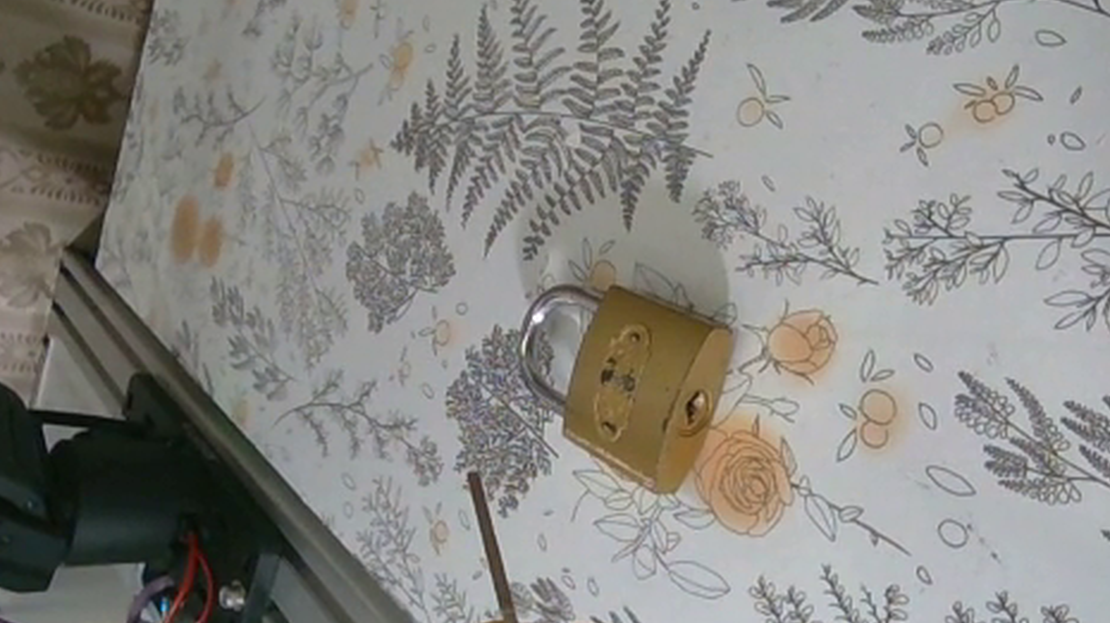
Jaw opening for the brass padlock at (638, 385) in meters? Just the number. 0.047
